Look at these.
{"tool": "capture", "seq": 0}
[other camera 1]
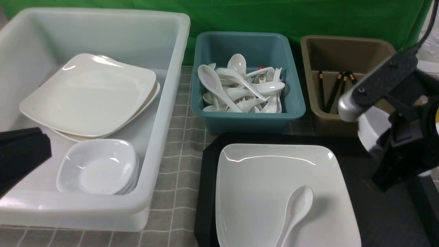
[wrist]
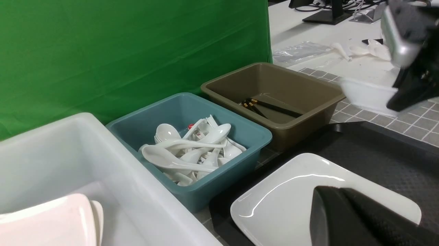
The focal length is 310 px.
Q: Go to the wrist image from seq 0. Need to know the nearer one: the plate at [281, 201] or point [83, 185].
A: plate at [281, 201]
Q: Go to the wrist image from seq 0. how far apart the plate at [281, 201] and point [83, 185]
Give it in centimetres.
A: 40.7
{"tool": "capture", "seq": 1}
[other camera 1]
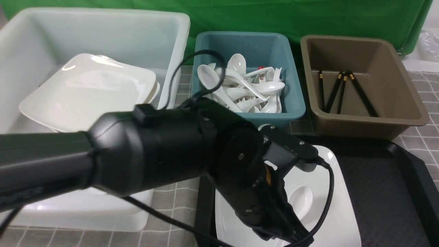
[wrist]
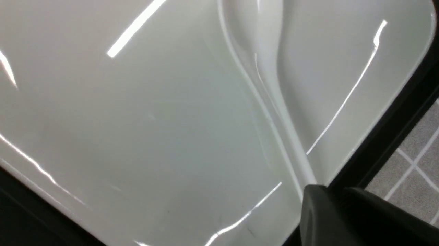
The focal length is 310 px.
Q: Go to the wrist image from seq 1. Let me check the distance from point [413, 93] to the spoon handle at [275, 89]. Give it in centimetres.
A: 9.6
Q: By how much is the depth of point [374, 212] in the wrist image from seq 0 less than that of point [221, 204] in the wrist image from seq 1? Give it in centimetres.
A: 10.4
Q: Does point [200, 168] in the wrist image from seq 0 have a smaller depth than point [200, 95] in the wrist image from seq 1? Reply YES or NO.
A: NO
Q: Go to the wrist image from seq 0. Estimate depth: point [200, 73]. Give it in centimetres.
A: 81.6
